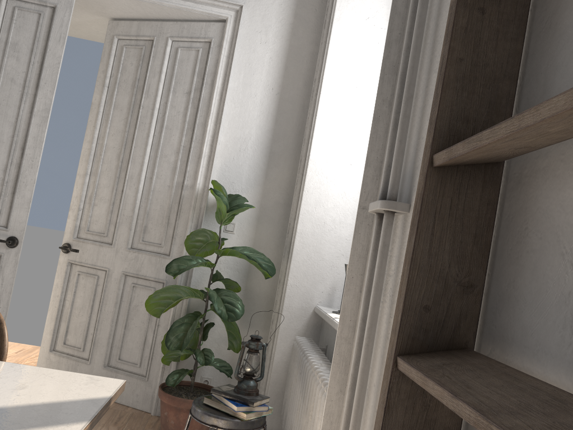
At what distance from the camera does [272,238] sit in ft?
11.5

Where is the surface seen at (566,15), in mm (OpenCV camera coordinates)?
(325, -237, 577)

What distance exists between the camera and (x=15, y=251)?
3.37m

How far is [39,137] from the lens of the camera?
11.3 feet

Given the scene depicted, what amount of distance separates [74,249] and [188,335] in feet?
4.45

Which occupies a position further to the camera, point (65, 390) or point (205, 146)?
point (205, 146)

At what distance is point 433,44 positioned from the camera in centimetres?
105

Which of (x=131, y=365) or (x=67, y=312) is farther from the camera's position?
(x=67, y=312)

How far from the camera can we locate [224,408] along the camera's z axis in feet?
6.91

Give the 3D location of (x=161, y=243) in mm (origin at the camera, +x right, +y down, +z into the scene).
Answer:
(-886, 175, 3532)

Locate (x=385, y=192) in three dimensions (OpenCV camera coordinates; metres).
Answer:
(0.22, -0.06, 1.09)

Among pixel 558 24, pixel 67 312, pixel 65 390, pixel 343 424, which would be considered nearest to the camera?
pixel 558 24

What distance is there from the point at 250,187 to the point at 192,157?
0.47 metres

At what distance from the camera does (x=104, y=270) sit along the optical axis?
144 inches

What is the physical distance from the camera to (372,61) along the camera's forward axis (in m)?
3.27

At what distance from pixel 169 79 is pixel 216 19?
1.82 feet

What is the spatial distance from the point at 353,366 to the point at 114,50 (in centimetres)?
357

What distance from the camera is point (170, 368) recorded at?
11.1 ft

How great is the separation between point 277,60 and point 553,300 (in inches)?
132

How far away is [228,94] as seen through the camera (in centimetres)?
355

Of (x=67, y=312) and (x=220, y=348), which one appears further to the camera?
(x=67, y=312)

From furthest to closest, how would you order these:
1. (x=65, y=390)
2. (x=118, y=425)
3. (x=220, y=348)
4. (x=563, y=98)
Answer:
(x=220, y=348) > (x=118, y=425) > (x=65, y=390) > (x=563, y=98)

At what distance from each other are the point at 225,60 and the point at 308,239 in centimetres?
144
